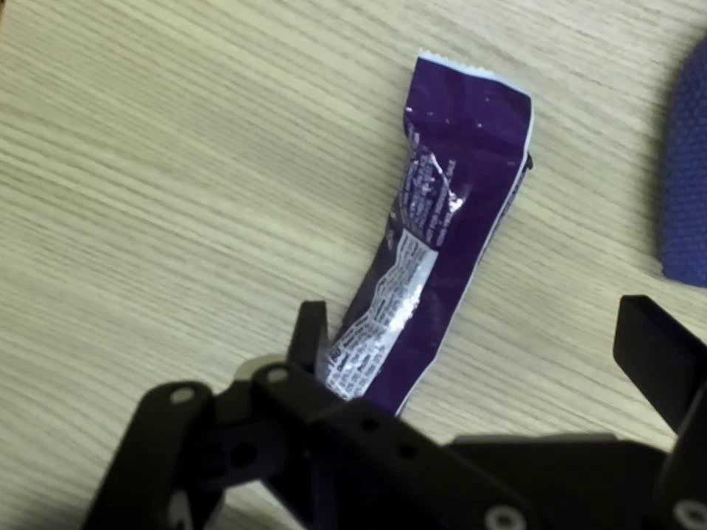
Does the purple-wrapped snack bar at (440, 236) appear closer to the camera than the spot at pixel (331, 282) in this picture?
Yes
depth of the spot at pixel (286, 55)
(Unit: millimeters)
190
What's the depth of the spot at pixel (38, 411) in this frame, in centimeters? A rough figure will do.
24
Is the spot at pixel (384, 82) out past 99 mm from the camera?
Yes
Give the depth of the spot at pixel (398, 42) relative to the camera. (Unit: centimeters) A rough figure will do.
19
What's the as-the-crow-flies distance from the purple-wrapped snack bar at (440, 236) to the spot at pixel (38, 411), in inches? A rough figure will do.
7
